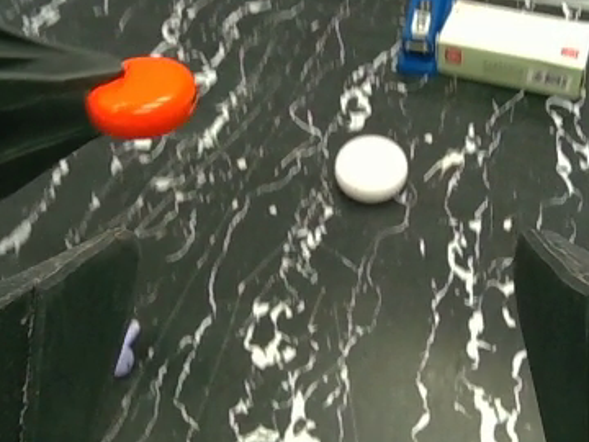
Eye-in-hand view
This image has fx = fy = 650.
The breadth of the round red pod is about 4.8 centimeters.
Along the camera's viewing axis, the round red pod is 28.1 centimeters out.
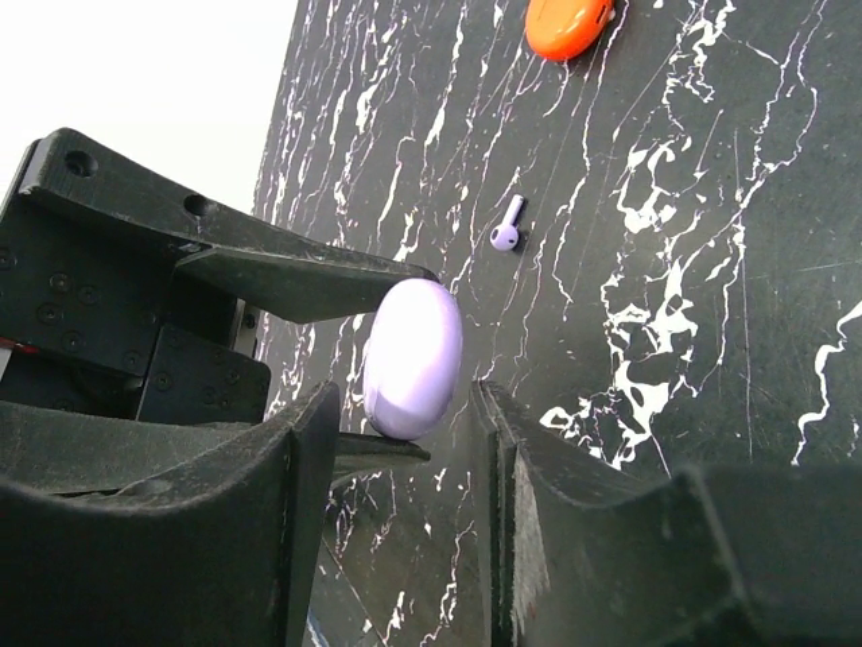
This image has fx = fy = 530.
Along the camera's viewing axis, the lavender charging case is 14.3 centimeters out.
